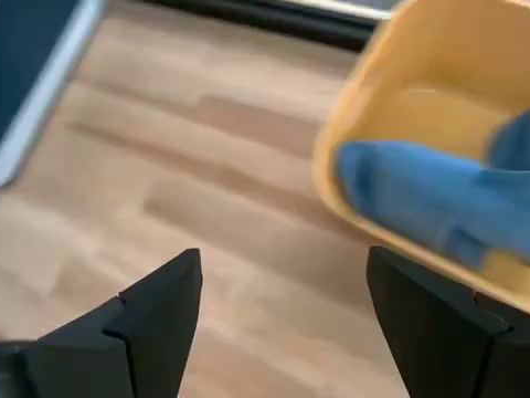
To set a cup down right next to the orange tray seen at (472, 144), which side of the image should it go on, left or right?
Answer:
right
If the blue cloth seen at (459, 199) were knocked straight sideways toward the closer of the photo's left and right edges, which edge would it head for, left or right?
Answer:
right
